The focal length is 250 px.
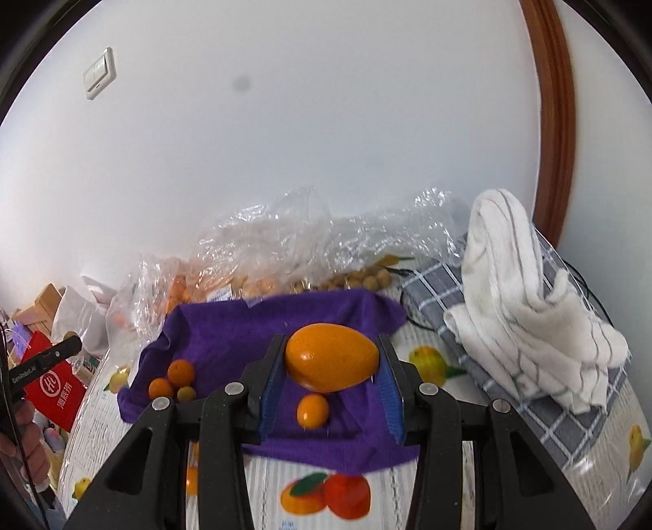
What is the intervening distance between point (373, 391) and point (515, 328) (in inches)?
6.07

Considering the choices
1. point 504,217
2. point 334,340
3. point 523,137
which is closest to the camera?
point 334,340

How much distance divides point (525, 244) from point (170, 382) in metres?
0.451

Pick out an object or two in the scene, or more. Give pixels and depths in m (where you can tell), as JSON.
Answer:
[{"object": "small green fruit", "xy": [187, 394], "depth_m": 0.251}, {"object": "orange egg-shaped mango", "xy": [331, 357], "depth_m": 0.099}, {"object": "white striped cloth", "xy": [526, 298], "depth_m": 0.185}, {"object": "purple towel", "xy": [245, 334], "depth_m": 0.345}, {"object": "grey checked cloth", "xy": [542, 412]}, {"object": "small orange fruit", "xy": [313, 411], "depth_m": 0.213}]

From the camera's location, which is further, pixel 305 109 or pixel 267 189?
pixel 267 189

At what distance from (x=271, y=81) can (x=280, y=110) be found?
50 mm

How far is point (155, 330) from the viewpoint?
0.361 meters

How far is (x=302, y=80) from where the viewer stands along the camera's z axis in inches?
10.80

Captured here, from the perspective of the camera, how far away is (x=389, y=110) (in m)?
0.302

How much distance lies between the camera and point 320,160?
1.152ft

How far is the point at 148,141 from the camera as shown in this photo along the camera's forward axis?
303 millimetres

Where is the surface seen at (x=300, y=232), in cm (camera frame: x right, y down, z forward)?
(-4.5, -6.6, 36.7)

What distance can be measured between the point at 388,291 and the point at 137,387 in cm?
39.7

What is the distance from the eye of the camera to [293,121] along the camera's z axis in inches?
12.33

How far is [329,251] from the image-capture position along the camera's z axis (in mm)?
327

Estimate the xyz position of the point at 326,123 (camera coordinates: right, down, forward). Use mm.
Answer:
(-7, -222, 316)

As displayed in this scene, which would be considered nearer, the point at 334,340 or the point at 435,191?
the point at 334,340

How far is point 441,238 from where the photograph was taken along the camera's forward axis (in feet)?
0.882
